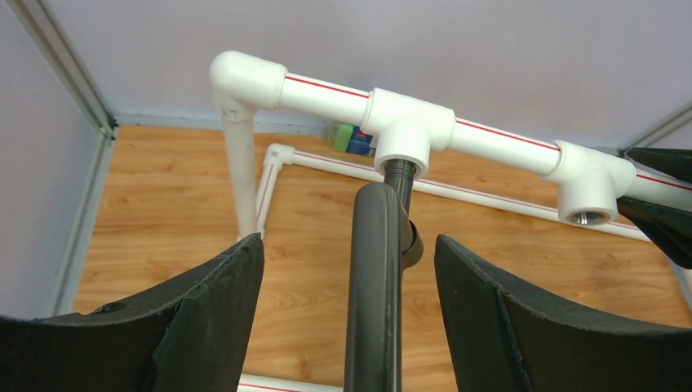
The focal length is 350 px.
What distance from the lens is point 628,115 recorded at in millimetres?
790

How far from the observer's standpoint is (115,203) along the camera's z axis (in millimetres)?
565

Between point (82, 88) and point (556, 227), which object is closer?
point (82, 88)

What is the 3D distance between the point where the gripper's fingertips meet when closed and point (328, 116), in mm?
125

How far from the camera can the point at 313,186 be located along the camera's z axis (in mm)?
657

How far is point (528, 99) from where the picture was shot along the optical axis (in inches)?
27.96

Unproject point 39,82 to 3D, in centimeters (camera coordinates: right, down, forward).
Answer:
(-43.7, -16.4, 48.6)

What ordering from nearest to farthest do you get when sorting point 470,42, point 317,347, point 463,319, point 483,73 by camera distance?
point 463,319
point 317,347
point 470,42
point 483,73

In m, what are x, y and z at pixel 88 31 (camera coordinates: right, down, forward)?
(-0.383, -0.244, 0.505)

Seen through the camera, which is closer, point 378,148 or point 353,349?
point 353,349

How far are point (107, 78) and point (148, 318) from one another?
2.211 feet

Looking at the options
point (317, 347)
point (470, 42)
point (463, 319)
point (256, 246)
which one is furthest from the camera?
point (470, 42)

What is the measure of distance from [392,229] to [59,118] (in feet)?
1.980

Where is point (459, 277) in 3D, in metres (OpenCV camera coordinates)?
(0.035, 0.025, 0.115)

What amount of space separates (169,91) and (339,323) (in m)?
0.495

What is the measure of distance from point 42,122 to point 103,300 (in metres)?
0.268

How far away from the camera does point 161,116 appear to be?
0.656 meters

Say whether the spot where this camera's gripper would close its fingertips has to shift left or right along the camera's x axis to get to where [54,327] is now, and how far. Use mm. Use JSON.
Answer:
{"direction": "left", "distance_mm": 35}

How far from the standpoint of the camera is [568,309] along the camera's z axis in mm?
77

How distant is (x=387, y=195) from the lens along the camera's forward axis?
0.625 ft

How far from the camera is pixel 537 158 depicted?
26.3cm

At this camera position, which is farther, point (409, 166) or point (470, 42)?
point (470, 42)

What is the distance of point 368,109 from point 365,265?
0.121 meters

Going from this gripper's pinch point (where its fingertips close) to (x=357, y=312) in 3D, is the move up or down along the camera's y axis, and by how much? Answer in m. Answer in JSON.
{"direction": "down", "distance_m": 0.031}

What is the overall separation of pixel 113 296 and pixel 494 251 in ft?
2.117

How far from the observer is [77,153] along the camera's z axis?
0.584 m

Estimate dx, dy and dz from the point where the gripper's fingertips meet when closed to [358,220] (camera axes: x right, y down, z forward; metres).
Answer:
(0.005, -0.007, 0.034)
